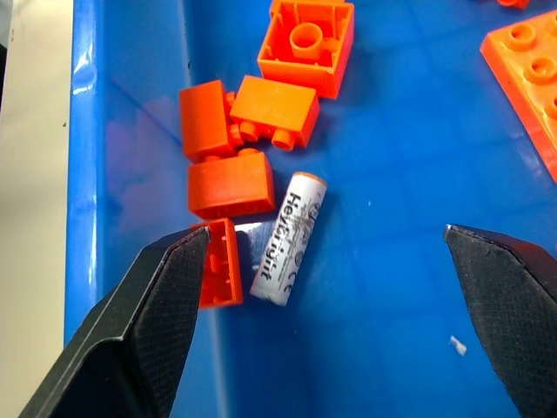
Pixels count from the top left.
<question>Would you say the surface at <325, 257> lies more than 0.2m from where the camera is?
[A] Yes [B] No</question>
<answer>B</answer>
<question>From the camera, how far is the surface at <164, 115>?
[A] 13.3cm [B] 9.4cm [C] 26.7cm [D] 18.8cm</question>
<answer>A</answer>
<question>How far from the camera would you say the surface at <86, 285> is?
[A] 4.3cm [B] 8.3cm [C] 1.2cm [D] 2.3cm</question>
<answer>B</answer>
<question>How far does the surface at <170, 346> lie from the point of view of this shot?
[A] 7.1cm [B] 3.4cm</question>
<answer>A</answer>
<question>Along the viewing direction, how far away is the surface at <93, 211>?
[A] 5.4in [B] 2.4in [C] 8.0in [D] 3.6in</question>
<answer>D</answer>
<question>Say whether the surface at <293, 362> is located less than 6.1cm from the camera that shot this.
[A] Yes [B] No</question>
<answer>B</answer>
